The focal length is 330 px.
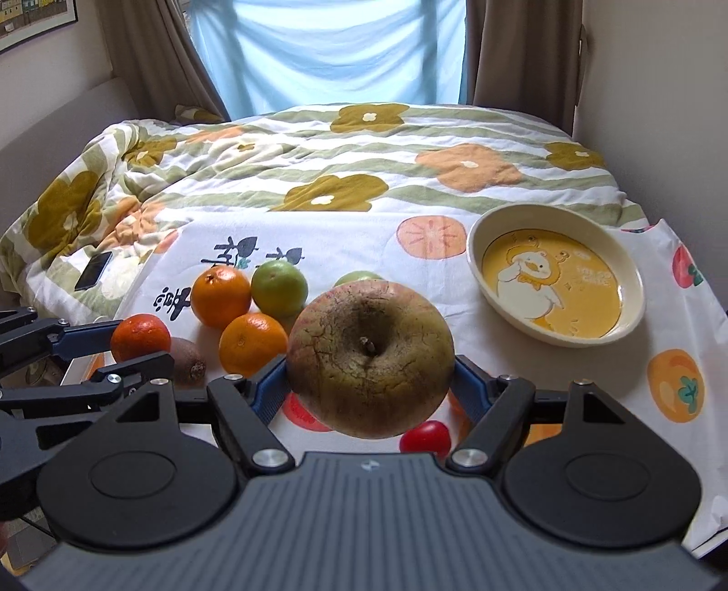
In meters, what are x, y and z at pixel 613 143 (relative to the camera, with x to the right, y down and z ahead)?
(0.907, -0.501, 0.933)

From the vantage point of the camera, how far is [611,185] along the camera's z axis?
2.345ft

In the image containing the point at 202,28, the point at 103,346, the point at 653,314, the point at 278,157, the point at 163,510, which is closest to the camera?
the point at 163,510

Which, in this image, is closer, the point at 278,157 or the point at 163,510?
the point at 163,510

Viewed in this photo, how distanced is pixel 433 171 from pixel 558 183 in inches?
13.60

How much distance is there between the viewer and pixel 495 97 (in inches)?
49.32

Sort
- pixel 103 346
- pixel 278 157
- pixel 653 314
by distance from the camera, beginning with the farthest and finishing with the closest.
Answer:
pixel 278 157 > pixel 653 314 > pixel 103 346

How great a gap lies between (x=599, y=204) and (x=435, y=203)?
0.425 metres

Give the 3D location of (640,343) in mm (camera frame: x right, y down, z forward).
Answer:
(268, 64, 250)

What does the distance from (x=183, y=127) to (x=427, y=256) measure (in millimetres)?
1346

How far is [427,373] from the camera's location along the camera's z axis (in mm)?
110

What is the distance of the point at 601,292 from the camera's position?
29.1 cm

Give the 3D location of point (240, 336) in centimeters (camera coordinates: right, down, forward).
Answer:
(-9.6, 4.3, 24.0)

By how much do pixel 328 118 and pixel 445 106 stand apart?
0.440m

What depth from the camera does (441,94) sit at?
141.6cm

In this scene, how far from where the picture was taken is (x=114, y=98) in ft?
3.529

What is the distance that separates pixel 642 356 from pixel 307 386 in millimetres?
314

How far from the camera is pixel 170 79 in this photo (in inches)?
50.02

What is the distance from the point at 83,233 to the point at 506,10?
5.478ft

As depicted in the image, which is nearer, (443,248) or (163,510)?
(163,510)

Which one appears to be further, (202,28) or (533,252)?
(202,28)

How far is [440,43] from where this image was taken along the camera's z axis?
4.072ft

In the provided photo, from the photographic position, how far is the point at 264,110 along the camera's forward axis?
4.904 ft
